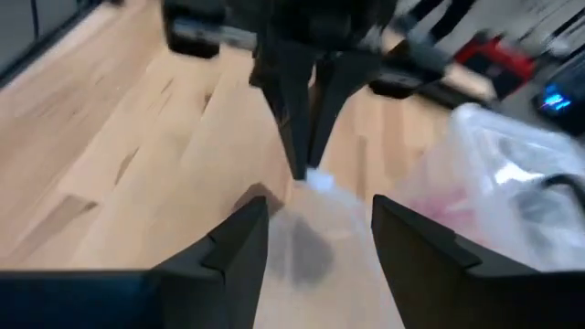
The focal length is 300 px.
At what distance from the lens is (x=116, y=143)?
0.31 metres

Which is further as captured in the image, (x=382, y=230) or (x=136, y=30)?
(x=136, y=30)

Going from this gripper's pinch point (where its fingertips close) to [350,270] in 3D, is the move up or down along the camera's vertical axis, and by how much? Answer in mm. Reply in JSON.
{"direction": "down", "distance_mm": 103}

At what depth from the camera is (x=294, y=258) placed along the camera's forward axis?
0.31 metres

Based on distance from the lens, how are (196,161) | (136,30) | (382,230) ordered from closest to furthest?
(382,230) < (196,161) < (136,30)

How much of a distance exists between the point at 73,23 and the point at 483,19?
13.234 feet

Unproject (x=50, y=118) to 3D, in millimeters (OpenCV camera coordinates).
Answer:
(-245, -45, 298)

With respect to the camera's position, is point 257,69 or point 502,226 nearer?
point 257,69

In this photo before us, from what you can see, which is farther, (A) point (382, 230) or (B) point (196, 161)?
(B) point (196, 161)

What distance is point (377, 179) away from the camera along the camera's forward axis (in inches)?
16.52

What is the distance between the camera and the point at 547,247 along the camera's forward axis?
9.94 inches

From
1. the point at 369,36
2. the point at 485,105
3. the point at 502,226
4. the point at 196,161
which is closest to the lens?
the point at 369,36

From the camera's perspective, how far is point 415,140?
50.0cm

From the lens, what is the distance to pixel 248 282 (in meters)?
0.08

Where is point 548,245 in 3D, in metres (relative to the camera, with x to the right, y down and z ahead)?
(0.224, 0.072, 0.254)

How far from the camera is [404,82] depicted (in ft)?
0.71

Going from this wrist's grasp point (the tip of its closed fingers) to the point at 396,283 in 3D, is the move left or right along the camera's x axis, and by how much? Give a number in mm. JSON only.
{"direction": "right", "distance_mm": 20}

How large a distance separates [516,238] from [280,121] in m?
0.22

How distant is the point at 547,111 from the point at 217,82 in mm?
3328

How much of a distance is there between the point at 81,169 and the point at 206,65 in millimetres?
213

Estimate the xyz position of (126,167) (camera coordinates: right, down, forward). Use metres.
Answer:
(-0.167, 0.005, 0.300)

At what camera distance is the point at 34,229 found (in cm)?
24.4

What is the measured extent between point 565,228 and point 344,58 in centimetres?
26.3

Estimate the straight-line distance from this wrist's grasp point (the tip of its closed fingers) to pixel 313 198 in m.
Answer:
0.26

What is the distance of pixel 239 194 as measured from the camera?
33.0 cm

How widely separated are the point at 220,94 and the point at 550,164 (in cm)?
39.2

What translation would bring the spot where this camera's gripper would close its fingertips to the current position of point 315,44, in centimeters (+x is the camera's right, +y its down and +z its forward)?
(0.4, -8.7, 6.2)
